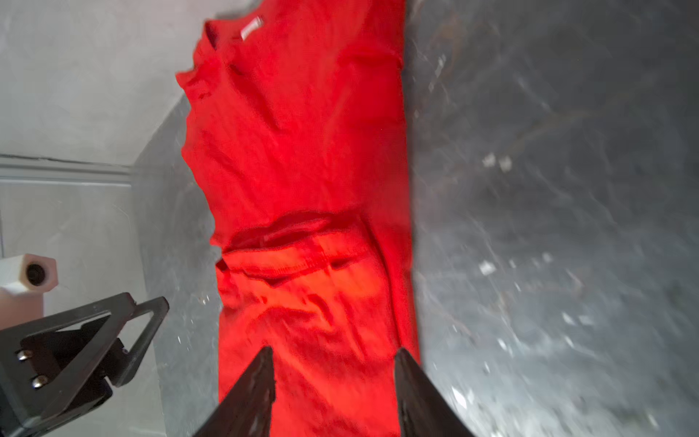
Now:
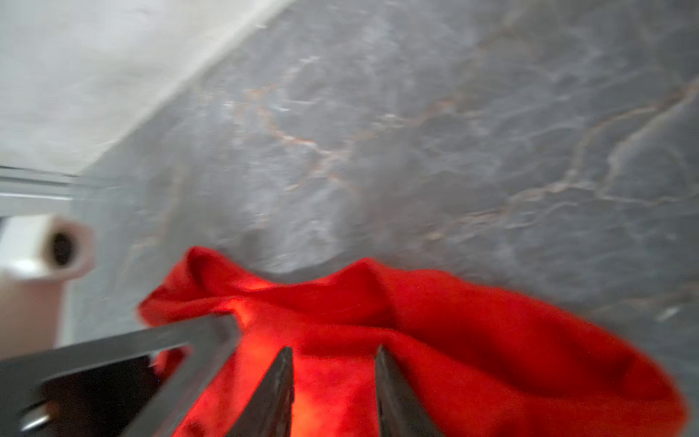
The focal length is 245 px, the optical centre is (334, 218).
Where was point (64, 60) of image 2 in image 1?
[123, 68]
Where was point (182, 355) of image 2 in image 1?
moved
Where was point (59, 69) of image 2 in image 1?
[120, 75]
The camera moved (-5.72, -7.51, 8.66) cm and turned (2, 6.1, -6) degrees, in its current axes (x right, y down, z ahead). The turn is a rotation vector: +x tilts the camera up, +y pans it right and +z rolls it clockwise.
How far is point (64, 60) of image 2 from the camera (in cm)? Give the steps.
Same point in image 1: (123, 68)
Lens distortion: small, but non-square pixels can throw off triangulation
Depth by eye ~ 20.8 cm
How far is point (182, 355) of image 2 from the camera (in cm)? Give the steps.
Same point in image 1: it moved, so can't triangulate
Depth by eye ~ 11.5 cm
